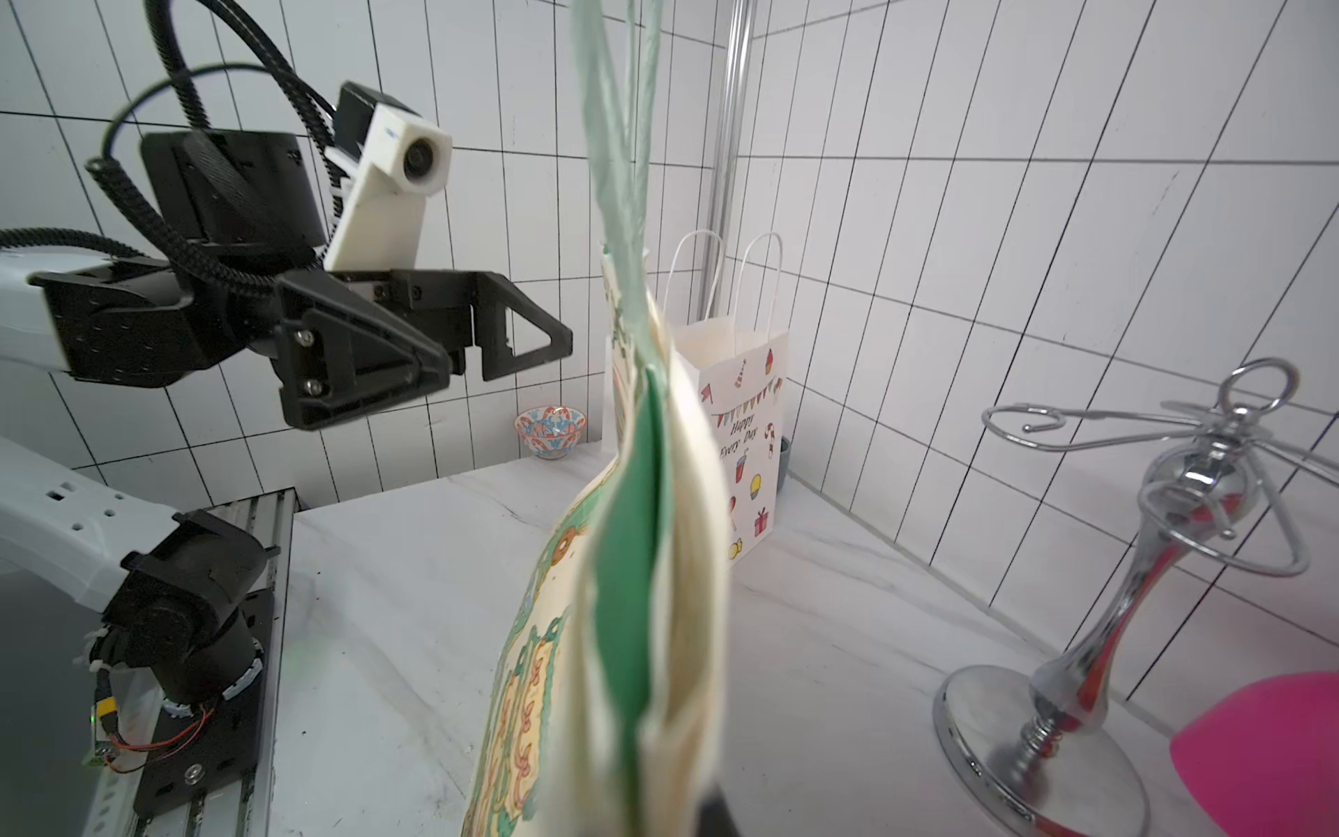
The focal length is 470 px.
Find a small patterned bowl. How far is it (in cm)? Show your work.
Position in the image: (551, 428)
Opposite edges: (529, 447), (569, 407)
Size in the image = sqrt((569 - 529)^2 + (447 - 407)^2) = 57 px
Real size ≈ 10.0 cm
Depth = focal length * real size / size in the image = 470 * 10.0 / 57 = 82.5 cm
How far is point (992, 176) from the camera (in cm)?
50.5
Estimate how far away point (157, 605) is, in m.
0.344
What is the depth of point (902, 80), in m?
0.566
